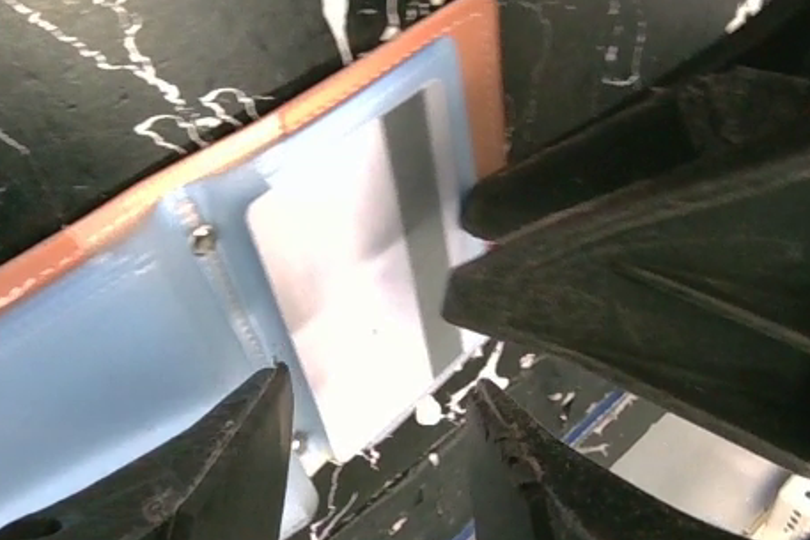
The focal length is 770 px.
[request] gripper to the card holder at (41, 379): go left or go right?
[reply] left
